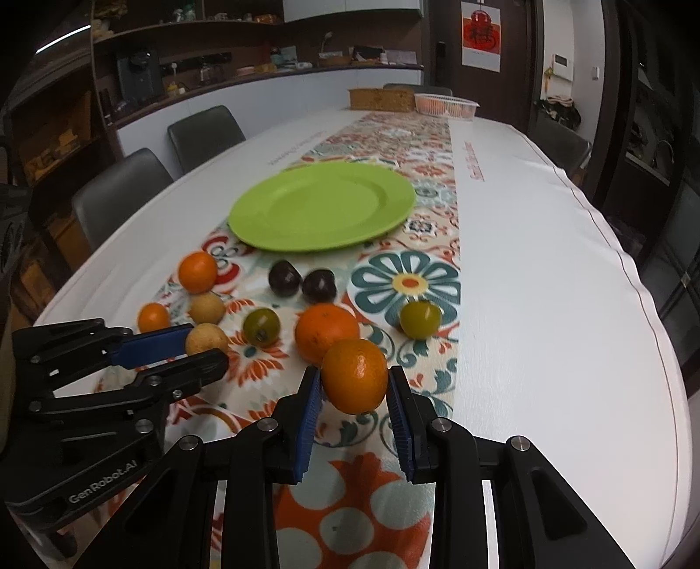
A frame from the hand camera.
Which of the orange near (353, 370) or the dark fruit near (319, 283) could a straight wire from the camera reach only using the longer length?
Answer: the dark fruit
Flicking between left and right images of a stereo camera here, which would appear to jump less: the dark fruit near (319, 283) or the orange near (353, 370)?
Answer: the dark fruit
